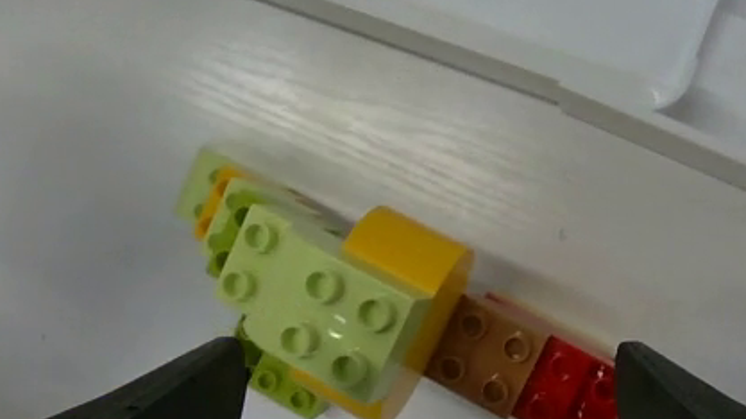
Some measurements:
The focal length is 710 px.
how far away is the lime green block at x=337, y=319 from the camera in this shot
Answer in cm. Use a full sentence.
The image puts the lime green block at x=337, y=319 at a depth of 18.1 centimetres.
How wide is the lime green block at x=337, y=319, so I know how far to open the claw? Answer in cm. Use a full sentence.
Side to side, the width of the lime green block at x=337, y=319 is about 3.1 centimetres.
